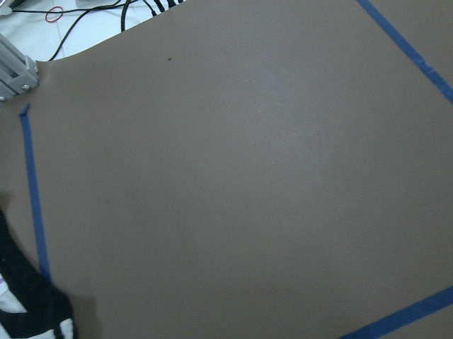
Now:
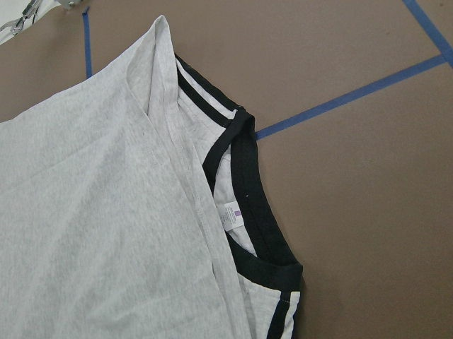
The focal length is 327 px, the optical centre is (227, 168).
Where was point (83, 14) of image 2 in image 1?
[21, 115]
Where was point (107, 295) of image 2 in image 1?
out of view
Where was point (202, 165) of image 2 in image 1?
out of view
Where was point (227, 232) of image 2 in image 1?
out of view
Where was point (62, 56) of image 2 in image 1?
out of view
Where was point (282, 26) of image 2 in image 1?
[326, 163]
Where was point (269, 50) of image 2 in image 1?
[316, 200]
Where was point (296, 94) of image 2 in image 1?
[375, 277]
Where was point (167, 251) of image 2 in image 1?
out of view
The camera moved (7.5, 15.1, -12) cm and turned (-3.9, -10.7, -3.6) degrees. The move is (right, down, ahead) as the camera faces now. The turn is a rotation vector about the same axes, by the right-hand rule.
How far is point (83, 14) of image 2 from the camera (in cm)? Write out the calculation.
Same point in image 1: (21, 115)
Lens distortion: small
Without the rotation = (21, 115) rotated by (3.9, 10.7, 3.6) degrees = (100, 88)
Parallax in y = 88 - 14 = 74 px
Pixels from centre = 88 - 168 = -80 px
Depth = (focal length * move down - pixels from centre * move ahead) / parallax = (327 * 15.1 - (-80) * (-12)) / 74 = (4937.7 - 960) / 74 = 3977.7 / 74 = 53.8 cm
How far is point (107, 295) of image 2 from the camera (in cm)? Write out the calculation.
Same point in image 1: out of view, so can't triangulate
Depth by eye ~ 33.4 cm
